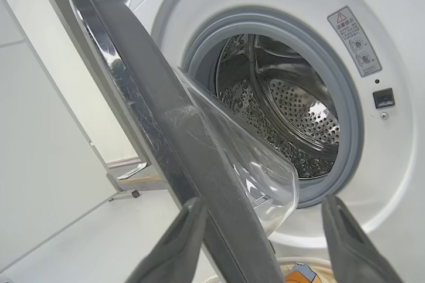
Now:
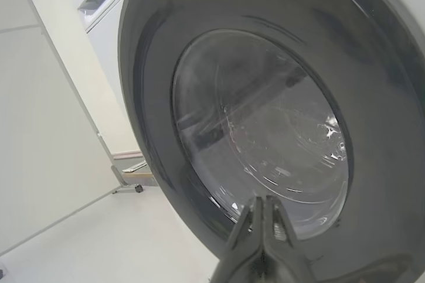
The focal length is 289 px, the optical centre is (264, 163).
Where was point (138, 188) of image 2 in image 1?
[135, 194]
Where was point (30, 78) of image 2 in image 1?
[20, 93]
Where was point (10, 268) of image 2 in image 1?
[16, 281]
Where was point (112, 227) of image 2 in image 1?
[115, 231]
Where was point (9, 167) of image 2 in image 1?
[6, 182]
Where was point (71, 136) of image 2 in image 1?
[64, 148]
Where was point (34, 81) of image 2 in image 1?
[24, 96]
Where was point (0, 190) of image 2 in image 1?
out of view
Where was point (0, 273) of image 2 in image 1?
out of view
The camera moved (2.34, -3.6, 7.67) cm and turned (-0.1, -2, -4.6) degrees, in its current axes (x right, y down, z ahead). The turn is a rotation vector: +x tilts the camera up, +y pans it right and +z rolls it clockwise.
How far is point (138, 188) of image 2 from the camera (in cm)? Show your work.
In image 1: (135, 194)
Lens distortion: small
With the camera's turn undone = (135, 194) rotated by (0.1, 2, 4.6) degrees = (145, 183)
Shift in x = 145 − 138 = 7 px, too small to triangulate
Depth ≈ 210.1 cm
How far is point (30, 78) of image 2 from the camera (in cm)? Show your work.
In image 1: (20, 93)
Lens distortion: too large to triangulate
Depth ≈ 187.4 cm
